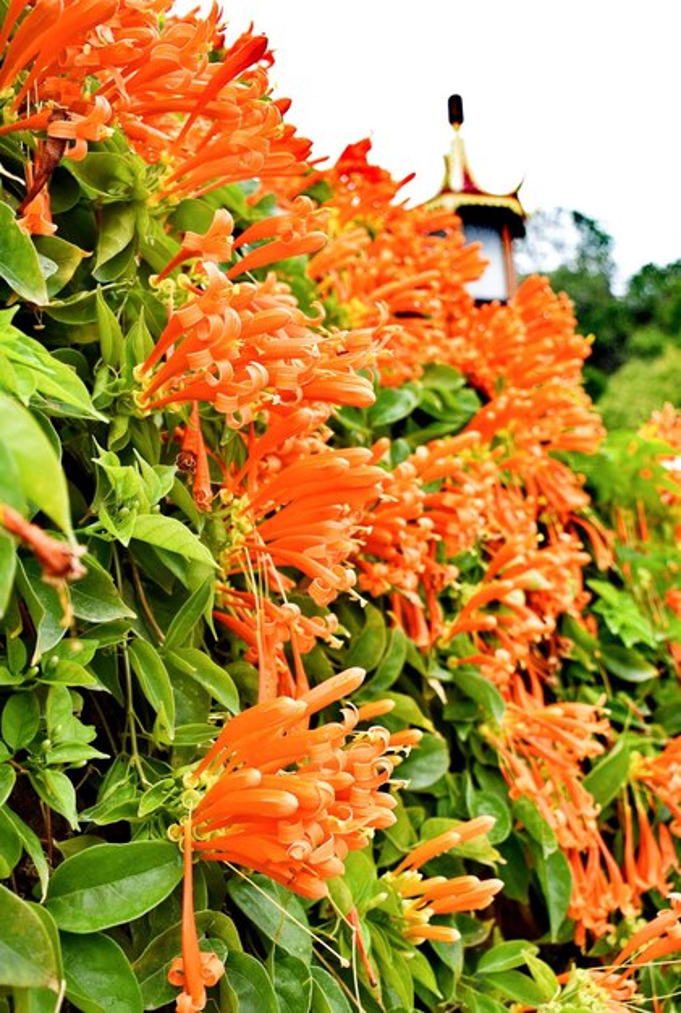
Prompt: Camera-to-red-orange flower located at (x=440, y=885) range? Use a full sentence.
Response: Along the camera's viewing axis, the red-orange flower located at (x=440, y=885) is 75.5 centimetres out.

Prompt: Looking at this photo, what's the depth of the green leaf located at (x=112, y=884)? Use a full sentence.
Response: The range from the camera to the green leaf located at (x=112, y=884) is 61.5 centimetres.

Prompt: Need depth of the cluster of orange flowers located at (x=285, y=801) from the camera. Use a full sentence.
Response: The depth of the cluster of orange flowers located at (x=285, y=801) is 59.6 centimetres.

